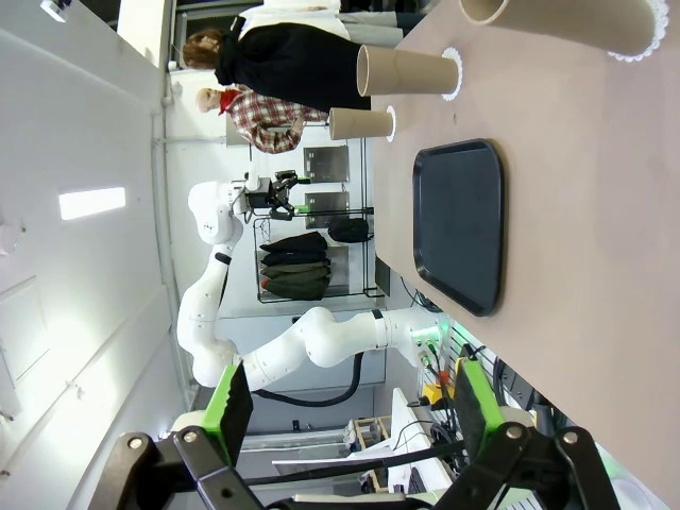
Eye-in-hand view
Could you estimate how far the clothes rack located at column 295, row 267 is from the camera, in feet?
The scene depth at the clothes rack located at column 295, row 267 is 13.8 feet.
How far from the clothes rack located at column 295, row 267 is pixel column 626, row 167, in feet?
The vector from pixel column 626, row 167 to the clothes rack located at column 295, row 267 has a length of 13.1 feet.
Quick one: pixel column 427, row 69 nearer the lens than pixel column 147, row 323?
yep
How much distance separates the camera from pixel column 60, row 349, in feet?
From the viewpoint of this photo, pixel column 60, row 349 is 6.8 feet away.
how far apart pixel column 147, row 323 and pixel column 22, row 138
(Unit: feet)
Measured point to point, pixel column 147, row 323 and pixel column 22, row 138 are 7.4 feet apart.
